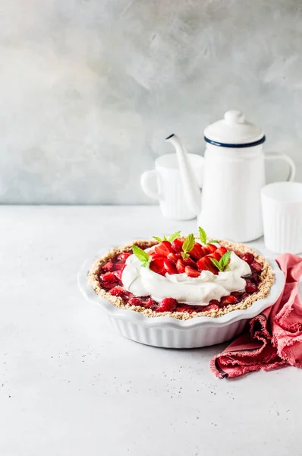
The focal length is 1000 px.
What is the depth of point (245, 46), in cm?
162.6
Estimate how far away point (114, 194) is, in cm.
176.7
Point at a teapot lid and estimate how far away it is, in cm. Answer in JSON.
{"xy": [234, 131], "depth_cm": 153.6}
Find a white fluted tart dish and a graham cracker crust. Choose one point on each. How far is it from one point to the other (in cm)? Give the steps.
White fluted tart dish: pixel (181, 289), depth ≈ 133.4 cm
Graham cracker crust: pixel (184, 315), depth ≈ 130.0 cm
Gap across the image ≈ 3.2 cm
Depth gap = 133.4 - 130.0 = 3.4 cm
Straight-line distance = √(gap across the image² + depth gap²) = √(3.2² + 3.4²) = 4.7 cm
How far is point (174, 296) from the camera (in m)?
1.33
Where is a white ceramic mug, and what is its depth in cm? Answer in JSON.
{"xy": [171, 185], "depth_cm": 166.4}
